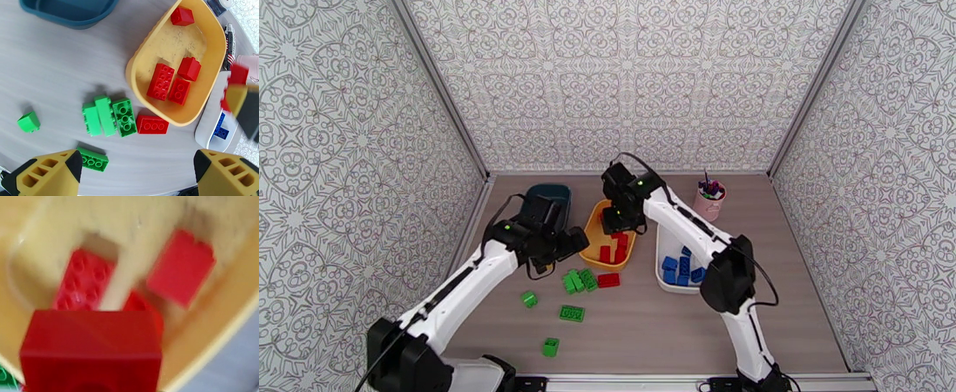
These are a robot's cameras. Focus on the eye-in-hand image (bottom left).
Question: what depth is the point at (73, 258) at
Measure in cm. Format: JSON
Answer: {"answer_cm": 20.5}

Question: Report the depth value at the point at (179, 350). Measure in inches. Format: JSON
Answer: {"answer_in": 7.8}

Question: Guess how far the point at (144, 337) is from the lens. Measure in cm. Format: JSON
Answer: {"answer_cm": 6.9}

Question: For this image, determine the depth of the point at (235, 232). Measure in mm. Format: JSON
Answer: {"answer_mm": 207}

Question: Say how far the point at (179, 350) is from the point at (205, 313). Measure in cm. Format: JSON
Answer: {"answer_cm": 3.0}

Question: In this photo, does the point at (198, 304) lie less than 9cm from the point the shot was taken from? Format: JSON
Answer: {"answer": false}

